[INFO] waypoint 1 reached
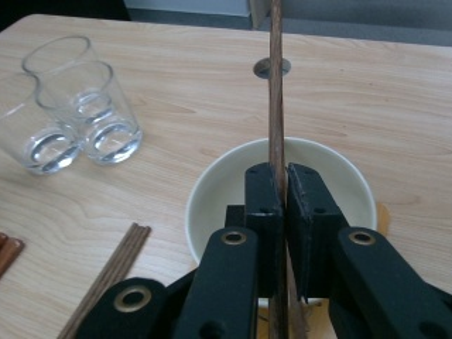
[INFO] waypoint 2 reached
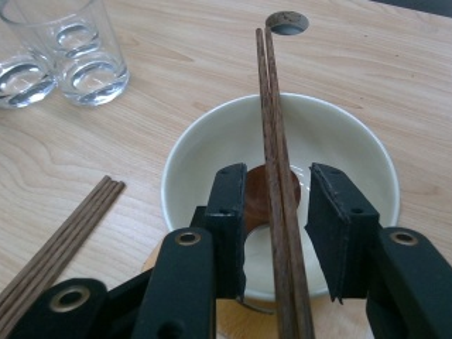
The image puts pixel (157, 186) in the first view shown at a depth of 0.314 m.
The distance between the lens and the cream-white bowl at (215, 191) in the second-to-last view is 0.229 m.
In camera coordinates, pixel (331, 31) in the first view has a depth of 1.441 m.
